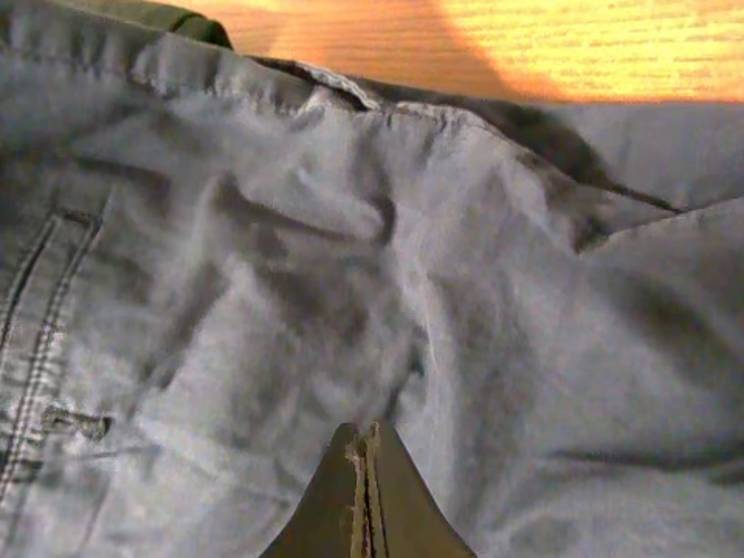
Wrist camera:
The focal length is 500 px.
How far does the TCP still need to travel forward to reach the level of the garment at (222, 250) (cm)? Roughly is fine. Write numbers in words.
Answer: Fourteen centimetres
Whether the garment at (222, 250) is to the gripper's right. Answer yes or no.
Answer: No
